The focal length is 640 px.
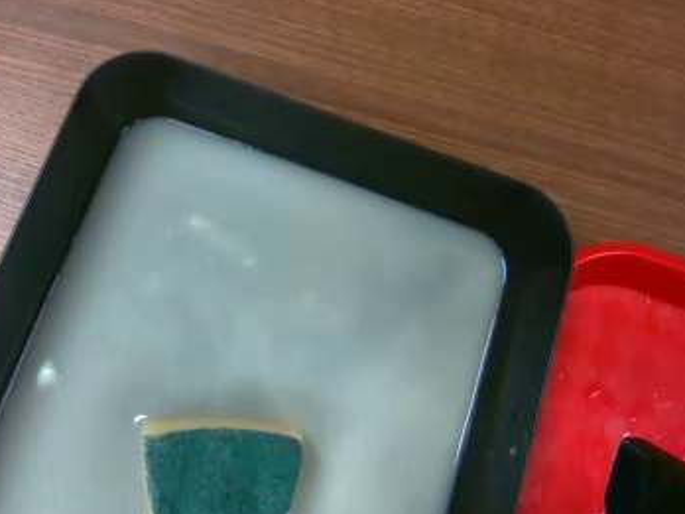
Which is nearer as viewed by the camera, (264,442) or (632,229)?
(264,442)

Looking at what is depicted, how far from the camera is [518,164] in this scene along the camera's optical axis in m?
0.29

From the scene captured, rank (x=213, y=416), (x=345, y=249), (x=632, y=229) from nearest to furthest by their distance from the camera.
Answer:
(x=213, y=416)
(x=345, y=249)
(x=632, y=229)

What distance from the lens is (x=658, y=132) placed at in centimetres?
30.6

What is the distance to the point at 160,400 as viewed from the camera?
9.35 inches

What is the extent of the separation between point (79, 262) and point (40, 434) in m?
0.07

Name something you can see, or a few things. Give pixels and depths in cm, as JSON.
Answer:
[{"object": "sponge", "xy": [221, 505], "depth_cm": 20.7}]

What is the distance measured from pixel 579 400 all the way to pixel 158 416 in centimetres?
16.8

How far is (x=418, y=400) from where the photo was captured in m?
0.25

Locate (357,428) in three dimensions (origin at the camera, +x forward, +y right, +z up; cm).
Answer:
(24.7, 0.5, -6.6)

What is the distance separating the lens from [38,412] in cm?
22.9

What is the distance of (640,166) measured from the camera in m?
0.30

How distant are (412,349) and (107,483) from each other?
0.13 meters

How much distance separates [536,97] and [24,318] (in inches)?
9.36

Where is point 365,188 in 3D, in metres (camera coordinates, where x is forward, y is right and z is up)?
(0.267, 0.009, 0.029)

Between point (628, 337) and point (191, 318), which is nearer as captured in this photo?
point (191, 318)

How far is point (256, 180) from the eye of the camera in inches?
10.33

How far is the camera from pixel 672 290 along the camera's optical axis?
27.8 cm
